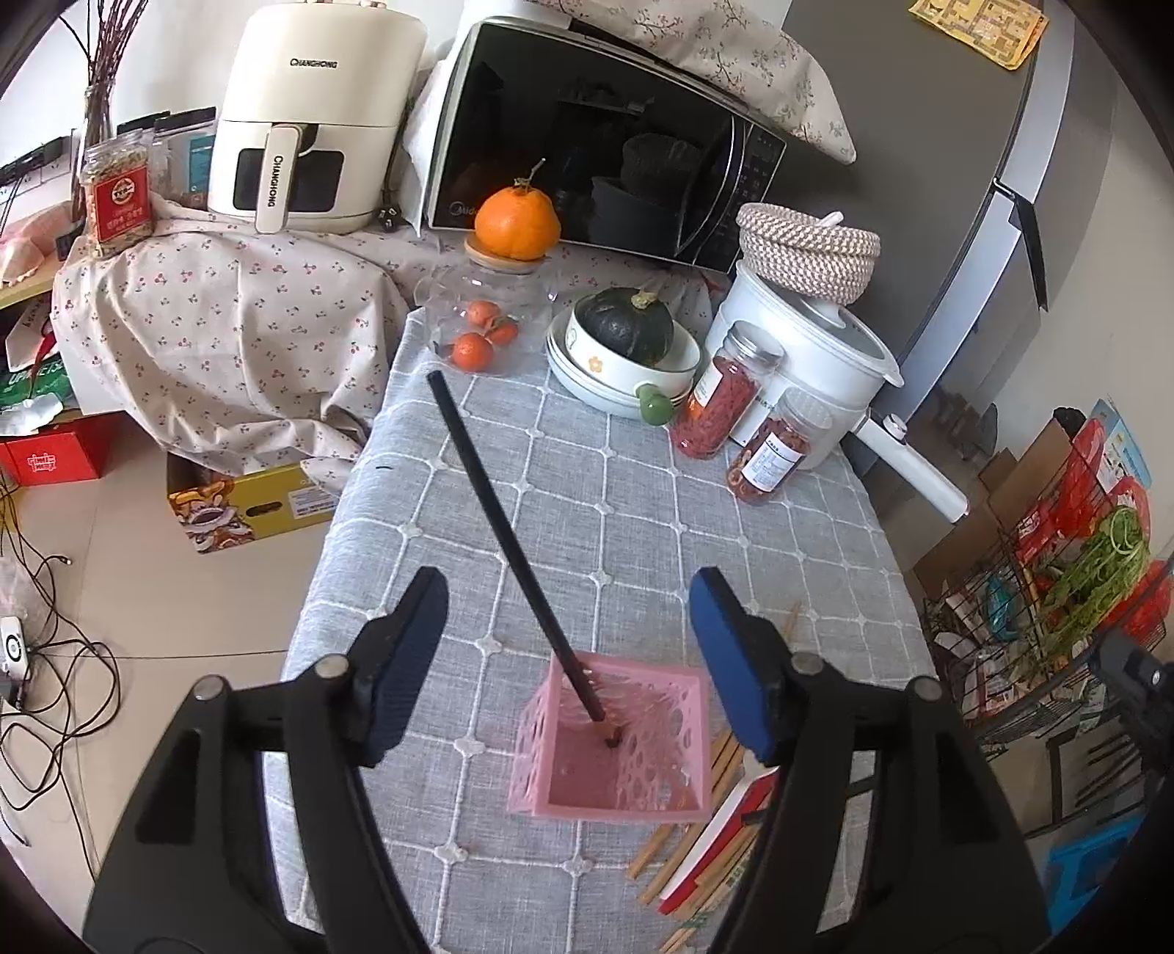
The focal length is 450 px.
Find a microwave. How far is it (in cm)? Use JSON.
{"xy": [650, 166], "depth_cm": 45.4}
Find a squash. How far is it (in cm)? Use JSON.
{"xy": [629, 323], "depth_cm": 43.3}
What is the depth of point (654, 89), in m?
0.368
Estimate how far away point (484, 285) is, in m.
0.412
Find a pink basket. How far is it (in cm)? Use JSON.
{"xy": [654, 776], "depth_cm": 18.4}
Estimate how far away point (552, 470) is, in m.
0.392
